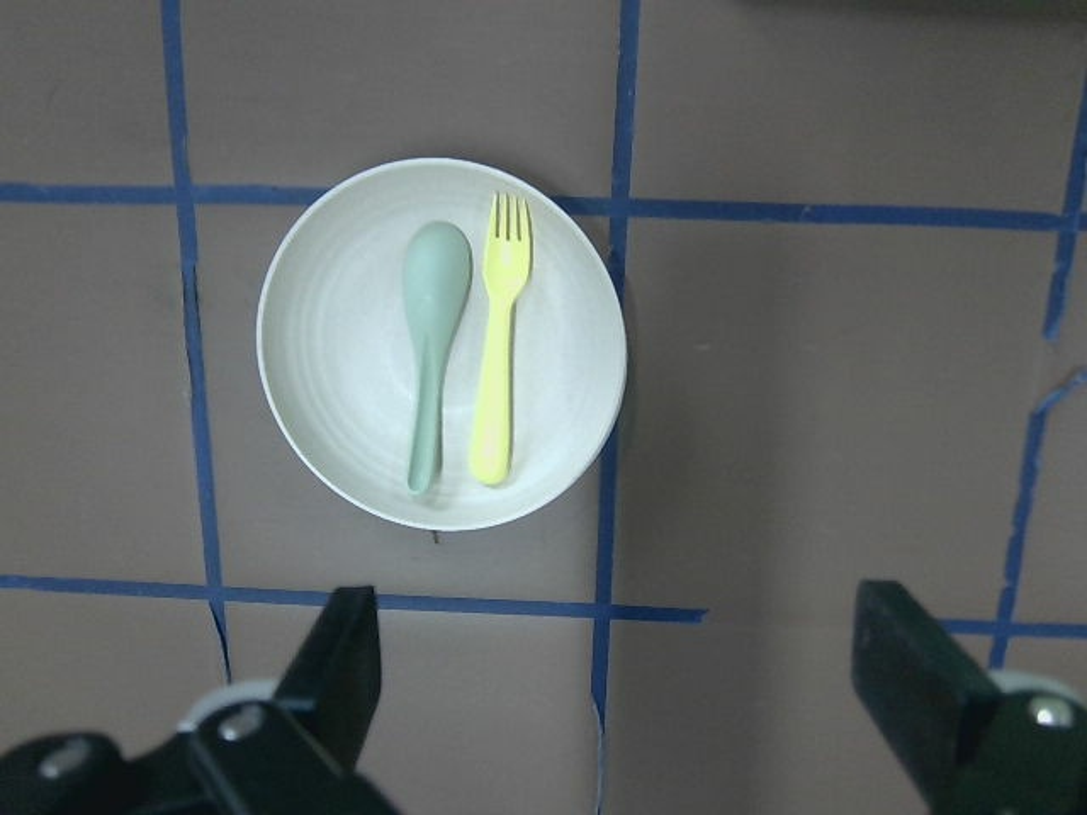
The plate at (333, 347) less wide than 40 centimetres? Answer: yes
